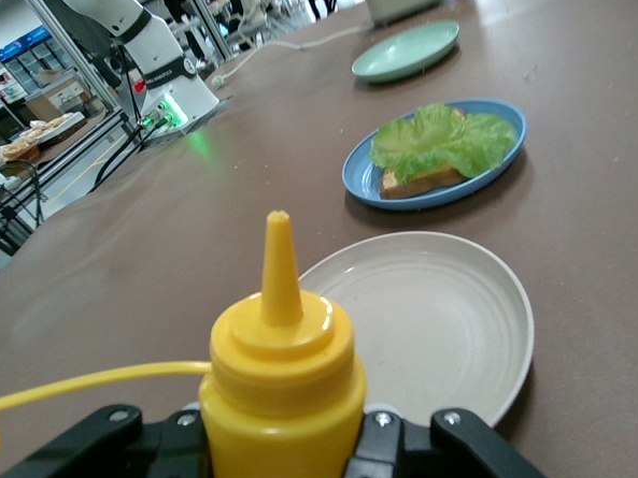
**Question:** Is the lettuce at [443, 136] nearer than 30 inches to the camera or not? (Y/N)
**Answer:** Y

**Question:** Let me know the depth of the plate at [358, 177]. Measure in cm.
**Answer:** Estimated at 47.6 centimeters.

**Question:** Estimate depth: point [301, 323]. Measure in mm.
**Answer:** It's about 106 millimeters away.

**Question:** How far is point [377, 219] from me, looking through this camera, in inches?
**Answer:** It's 16.8 inches away.

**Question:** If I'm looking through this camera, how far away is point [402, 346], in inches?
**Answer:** The depth is 11.5 inches.

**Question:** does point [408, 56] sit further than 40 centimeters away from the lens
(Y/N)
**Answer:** Y

